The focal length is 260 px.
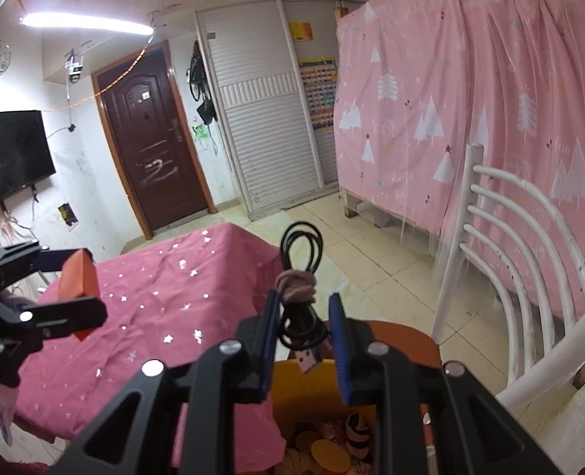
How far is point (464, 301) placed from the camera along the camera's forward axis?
101.1cm

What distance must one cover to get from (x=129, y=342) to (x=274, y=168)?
83.69 inches

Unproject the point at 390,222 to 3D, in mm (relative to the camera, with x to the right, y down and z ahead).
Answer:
(669, -104, 1659)

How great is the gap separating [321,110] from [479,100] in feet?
5.50

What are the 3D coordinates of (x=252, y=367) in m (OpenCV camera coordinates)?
(-0.014, 0.043, 0.075)

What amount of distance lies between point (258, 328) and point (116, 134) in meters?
3.00

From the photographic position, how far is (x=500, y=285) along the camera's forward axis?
26.8 centimetres

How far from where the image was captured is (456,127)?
2.829 ft

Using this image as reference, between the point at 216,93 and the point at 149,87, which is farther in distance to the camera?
the point at 149,87

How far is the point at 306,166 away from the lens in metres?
2.33

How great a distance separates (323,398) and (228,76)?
86.62 inches

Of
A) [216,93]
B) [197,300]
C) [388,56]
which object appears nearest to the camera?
[197,300]

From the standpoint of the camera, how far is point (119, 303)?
1.075 feet

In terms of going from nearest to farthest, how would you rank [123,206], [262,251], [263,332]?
[263,332] < [262,251] < [123,206]

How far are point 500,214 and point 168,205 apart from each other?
9.602ft

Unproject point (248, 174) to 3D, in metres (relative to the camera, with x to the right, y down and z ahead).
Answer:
(-0.389, -0.556, 2.176)

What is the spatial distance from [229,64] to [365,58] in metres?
1.13

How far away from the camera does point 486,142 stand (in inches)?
29.21

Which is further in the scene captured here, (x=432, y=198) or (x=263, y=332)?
(x=432, y=198)

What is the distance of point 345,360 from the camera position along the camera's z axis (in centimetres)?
7.5

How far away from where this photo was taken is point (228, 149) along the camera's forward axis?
203.1 centimetres

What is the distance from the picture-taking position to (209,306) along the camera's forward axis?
283mm

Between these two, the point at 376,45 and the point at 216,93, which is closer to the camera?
the point at 376,45
